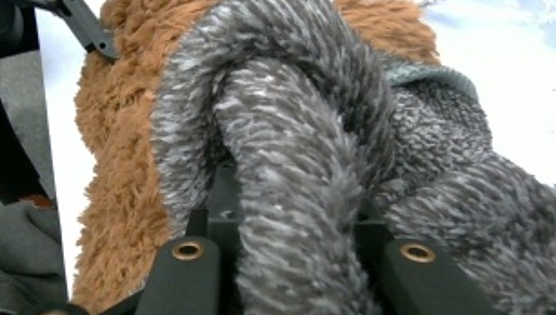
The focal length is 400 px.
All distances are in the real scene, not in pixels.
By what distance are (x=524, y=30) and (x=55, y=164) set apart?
0.366 meters

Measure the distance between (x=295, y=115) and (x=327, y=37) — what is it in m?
0.020

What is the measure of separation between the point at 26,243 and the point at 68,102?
0.429ft

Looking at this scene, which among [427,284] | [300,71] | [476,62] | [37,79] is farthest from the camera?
[37,79]

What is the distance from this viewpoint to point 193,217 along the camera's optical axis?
0.087m

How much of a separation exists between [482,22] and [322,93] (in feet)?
0.940

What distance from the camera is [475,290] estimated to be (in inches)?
2.54

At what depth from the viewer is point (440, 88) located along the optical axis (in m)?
0.129

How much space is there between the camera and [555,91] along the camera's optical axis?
273mm

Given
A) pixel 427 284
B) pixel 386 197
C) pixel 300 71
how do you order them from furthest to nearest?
pixel 386 197 > pixel 300 71 > pixel 427 284

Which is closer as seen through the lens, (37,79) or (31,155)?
(31,155)

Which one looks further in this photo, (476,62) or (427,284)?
(476,62)

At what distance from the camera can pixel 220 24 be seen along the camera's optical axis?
8.4cm

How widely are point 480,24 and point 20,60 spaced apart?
168.3cm

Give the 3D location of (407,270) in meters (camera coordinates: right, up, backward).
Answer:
(0.022, -0.019, -0.069)

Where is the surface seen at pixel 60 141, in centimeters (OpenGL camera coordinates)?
(-17.3, 1.3, -29.9)

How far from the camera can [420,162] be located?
0.371 ft

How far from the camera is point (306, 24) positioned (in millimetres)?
86

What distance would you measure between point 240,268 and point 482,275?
0.182 ft

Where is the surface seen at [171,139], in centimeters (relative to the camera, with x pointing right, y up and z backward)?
(-2.5, 0.4, -9.2)

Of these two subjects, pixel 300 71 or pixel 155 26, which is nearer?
pixel 300 71

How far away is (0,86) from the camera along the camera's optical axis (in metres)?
1.410

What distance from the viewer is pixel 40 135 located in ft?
4.061
